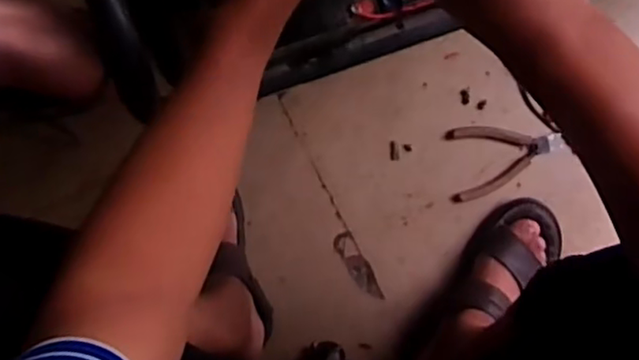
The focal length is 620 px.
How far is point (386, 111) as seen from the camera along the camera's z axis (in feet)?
2.76

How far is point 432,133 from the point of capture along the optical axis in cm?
84.2

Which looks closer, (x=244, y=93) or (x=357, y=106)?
(x=244, y=93)

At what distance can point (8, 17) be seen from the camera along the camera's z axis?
550 mm

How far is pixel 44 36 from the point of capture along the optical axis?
58.4 centimetres

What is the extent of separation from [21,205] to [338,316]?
474 mm

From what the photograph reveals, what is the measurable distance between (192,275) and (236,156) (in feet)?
0.32

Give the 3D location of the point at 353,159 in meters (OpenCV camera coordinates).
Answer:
(0.046, -0.029, 0.851)

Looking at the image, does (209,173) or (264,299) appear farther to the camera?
(264,299)

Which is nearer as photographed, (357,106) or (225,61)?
(225,61)

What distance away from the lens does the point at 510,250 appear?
80.6 cm

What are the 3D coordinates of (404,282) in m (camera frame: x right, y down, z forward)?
(0.117, 0.141, 0.855)

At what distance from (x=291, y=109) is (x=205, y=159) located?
429mm

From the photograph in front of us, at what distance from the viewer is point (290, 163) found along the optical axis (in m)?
0.85

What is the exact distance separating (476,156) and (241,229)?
33.9 centimetres

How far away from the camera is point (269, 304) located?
2.792 ft

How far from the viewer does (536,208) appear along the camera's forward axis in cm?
81.7

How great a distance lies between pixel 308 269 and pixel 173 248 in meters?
0.49

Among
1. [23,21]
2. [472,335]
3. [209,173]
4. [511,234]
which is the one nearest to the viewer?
[209,173]

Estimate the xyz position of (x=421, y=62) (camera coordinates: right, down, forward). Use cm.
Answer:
(13.7, -15.7, 83.1)

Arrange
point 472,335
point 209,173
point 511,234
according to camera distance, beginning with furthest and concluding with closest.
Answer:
point 511,234, point 472,335, point 209,173

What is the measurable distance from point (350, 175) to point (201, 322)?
28.4 centimetres

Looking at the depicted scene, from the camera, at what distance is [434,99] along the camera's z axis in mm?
839
